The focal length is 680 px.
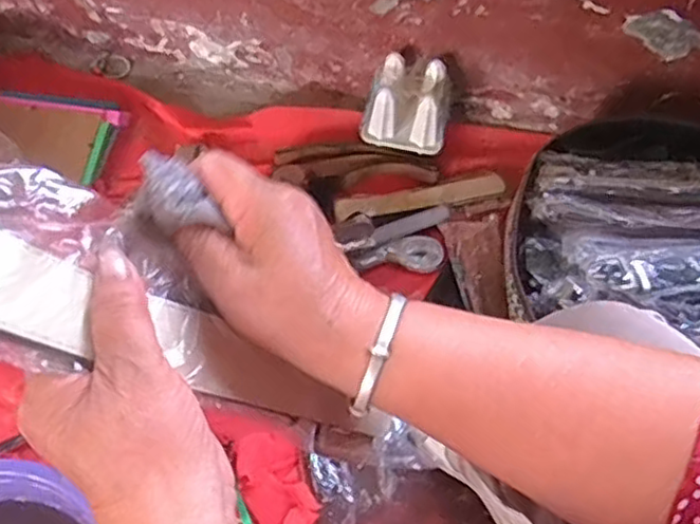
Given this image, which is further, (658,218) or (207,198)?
(658,218)

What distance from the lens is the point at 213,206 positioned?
0.31 metres

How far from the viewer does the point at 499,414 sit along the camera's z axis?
0.985 ft

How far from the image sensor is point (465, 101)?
1.10m

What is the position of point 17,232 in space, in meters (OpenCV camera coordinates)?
(-0.129, -0.011, 0.264)

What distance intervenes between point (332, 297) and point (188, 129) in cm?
86.9

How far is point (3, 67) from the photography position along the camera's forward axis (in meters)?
1.09

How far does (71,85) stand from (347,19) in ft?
1.52

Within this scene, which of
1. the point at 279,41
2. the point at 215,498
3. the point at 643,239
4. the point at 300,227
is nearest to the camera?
the point at 215,498

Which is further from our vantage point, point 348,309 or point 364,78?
point 364,78

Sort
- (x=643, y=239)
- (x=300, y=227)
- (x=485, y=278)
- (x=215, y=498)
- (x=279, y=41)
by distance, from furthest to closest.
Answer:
(x=279, y=41) → (x=485, y=278) → (x=643, y=239) → (x=300, y=227) → (x=215, y=498)

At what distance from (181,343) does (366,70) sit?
0.87 metres

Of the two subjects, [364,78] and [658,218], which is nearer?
[658,218]

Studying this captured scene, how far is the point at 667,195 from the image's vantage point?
0.81 meters

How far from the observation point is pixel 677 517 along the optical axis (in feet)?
0.98

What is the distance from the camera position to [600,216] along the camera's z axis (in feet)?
2.60

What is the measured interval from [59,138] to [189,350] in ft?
2.72

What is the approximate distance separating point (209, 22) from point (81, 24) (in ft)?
0.76

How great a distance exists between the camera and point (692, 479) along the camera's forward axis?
0.963 feet

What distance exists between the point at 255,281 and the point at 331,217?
2.350 feet

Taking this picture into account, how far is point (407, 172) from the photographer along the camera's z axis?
40.64 inches

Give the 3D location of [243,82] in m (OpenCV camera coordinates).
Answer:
(-0.180, -0.304, 1.157)

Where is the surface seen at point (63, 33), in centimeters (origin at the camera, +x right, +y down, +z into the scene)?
(-48.6, -38.9, 115.8)
